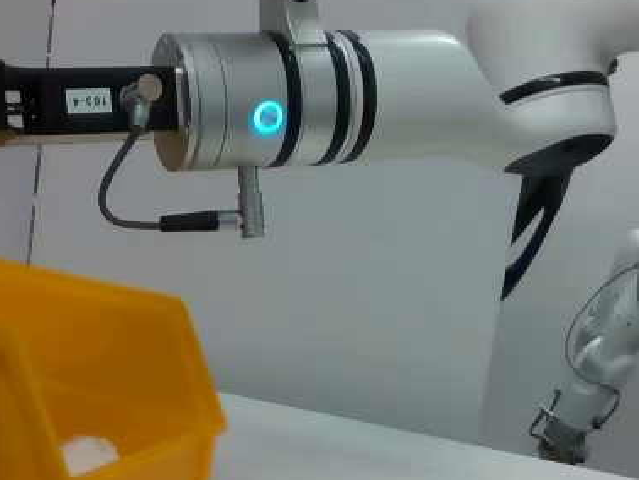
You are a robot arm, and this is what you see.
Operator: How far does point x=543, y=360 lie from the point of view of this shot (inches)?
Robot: around 98.7 in
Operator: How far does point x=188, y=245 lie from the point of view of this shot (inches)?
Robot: around 33.5 in
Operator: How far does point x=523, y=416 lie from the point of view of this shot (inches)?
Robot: around 99.1 in
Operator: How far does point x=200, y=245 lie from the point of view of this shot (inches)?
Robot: around 33.5 in
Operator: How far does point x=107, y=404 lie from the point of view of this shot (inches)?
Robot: around 20.9 in
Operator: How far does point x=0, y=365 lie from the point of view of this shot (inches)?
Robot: around 15.9 in
